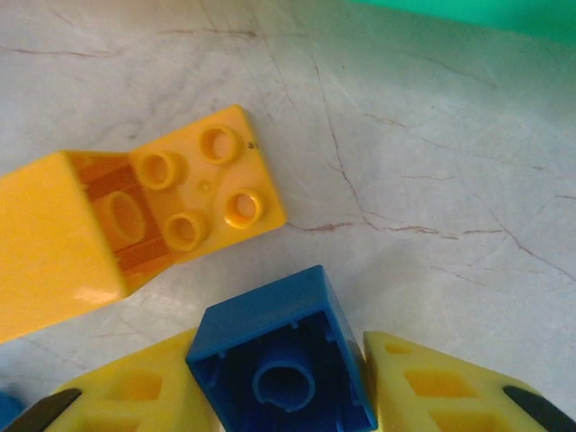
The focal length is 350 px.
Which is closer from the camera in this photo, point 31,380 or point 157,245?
point 157,245

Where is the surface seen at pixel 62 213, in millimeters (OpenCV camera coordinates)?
(-43, -1, 68)

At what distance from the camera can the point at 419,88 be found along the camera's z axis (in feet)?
0.289

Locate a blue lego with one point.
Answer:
[271, 337]

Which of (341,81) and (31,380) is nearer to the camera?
(341,81)

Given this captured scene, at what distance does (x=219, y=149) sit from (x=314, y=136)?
0.082 feet

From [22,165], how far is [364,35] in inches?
4.00

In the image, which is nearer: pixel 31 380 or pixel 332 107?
pixel 332 107

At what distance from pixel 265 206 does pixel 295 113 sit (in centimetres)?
2.6

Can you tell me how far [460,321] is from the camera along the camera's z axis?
9.6cm

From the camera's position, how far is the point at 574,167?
3.43 inches

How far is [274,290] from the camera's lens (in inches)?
3.56

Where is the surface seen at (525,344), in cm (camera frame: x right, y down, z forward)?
(6.6, 3.5, 9.5)

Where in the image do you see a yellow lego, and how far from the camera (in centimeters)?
(207,193), 8.6 centimeters

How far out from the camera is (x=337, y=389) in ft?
0.269

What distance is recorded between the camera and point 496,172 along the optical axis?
3.51 inches

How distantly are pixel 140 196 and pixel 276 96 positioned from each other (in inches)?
1.68

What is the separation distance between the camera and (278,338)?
8.0 centimetres

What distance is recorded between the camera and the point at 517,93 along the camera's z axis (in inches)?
3.38
